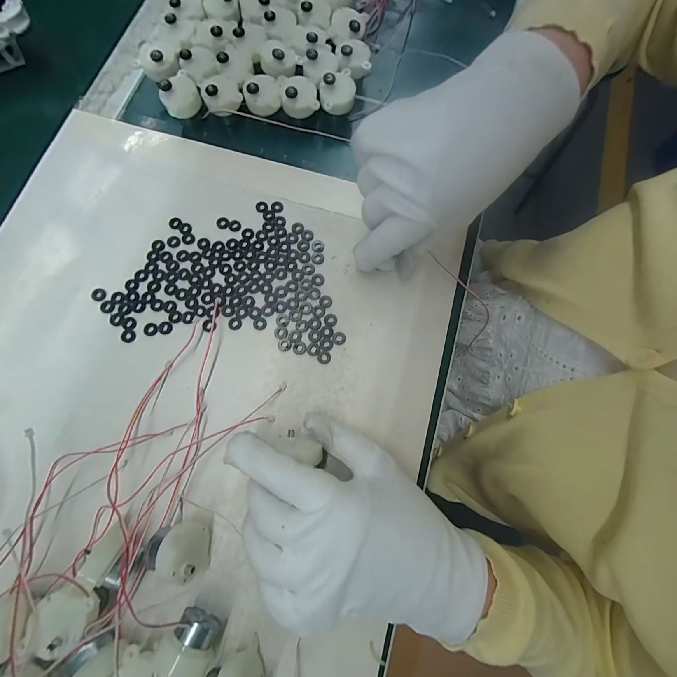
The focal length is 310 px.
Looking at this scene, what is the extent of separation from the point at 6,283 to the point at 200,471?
21.8 centimetres

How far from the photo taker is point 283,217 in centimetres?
27.0

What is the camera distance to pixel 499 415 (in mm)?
251

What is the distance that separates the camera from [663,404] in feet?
0.506

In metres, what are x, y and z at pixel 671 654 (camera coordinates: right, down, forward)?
(0.147, 0.140, 0.136)

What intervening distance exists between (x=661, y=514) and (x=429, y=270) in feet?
0.626

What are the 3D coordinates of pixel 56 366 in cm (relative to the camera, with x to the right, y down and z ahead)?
(-21.5, 2.2, 23.4)

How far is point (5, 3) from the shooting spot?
274 mm

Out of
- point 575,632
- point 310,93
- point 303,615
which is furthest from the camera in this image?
point 310,93

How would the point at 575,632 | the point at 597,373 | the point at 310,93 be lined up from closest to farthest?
the point at 597,373 < the point at 575,632 < the point at 310,93

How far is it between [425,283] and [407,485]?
0.153 metres

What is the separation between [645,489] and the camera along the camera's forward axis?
0.152 m

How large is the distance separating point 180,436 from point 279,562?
0.111 metres

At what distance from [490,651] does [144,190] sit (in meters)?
0.424

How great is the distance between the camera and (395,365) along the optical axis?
24.2 centimetres

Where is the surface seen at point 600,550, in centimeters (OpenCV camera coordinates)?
(14.0, 11.3, 16.4)

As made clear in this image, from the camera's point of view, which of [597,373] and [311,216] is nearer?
[597,373]

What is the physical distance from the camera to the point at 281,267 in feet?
0.850

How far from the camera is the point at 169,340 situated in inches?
9.54

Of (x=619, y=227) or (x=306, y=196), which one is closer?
(x=619, y=227)

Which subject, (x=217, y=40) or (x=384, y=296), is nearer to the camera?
(x=384, y=296)

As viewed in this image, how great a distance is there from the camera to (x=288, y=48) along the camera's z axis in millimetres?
283

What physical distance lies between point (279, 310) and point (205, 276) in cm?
6.9
